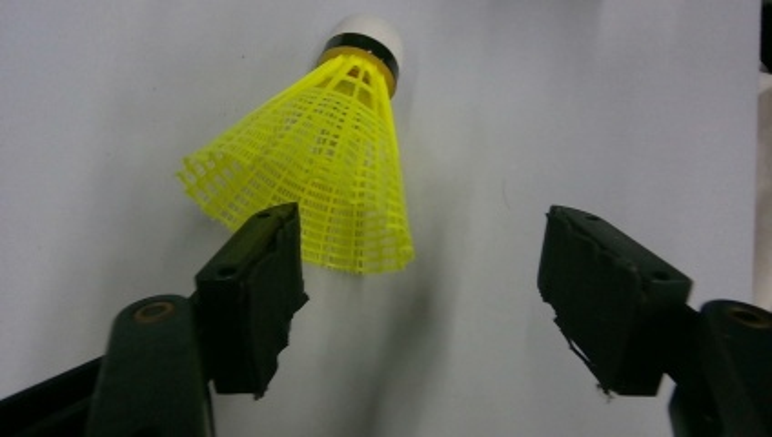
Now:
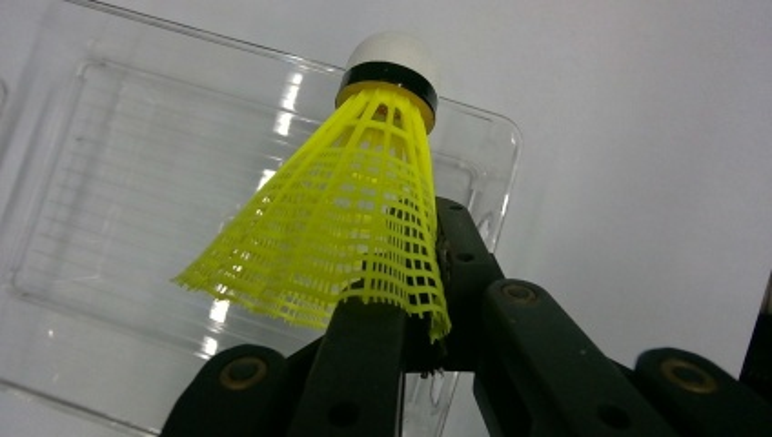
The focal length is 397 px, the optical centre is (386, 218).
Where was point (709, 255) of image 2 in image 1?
out of view
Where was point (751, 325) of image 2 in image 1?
out of view
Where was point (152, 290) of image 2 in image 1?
out of view
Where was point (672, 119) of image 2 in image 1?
out of view
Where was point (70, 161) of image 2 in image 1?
out of view
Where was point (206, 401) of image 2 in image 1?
on the gripper
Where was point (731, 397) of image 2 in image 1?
on the gripper
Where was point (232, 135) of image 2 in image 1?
out of view
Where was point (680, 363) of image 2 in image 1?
on the gripper
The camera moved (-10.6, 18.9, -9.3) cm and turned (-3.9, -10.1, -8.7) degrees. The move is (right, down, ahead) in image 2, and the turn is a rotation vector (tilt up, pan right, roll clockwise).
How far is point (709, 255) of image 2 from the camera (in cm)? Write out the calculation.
Match in image 1: out of view, so can't triangulate
Depth by eye: about 22.1 cm
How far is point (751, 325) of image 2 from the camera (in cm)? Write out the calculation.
Match in image 1: out of view, so can't triangulate
Depth by eye: about 21.9 cm
